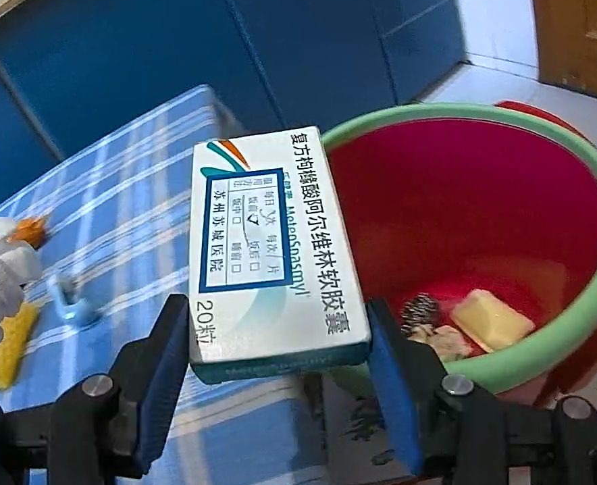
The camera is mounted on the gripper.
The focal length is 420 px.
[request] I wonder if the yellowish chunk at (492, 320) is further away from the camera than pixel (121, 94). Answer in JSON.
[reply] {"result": false}
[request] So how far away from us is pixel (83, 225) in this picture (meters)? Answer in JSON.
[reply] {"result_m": 0.358}
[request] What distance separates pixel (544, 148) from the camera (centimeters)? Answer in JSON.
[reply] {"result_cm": 27.6}
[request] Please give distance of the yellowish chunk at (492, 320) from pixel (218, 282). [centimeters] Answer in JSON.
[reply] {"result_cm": 38.6}
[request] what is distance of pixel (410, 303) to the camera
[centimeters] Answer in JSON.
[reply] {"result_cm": 46.0}
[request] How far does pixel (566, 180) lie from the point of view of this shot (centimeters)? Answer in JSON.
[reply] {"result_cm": 26.4}
